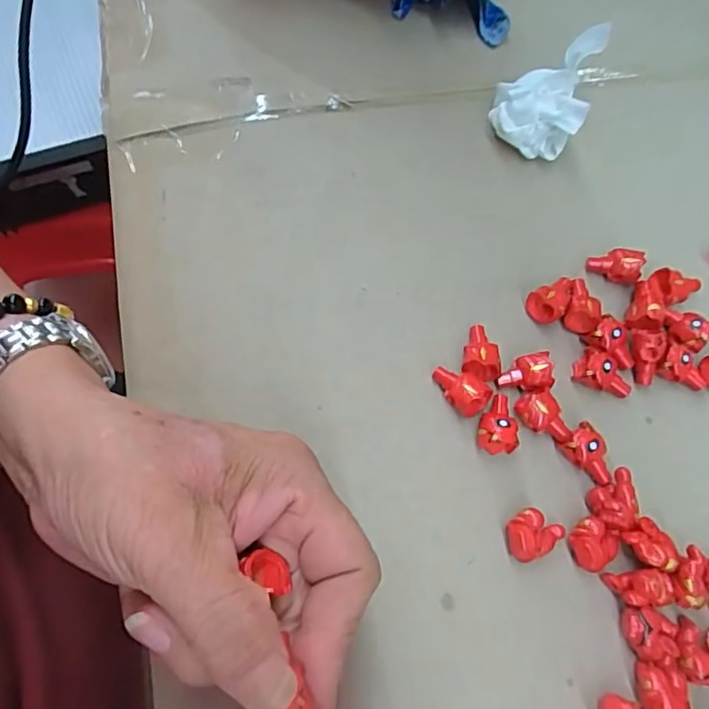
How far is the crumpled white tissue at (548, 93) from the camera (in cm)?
31.3
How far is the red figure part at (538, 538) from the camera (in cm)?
23.5
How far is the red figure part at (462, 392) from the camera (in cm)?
25.7
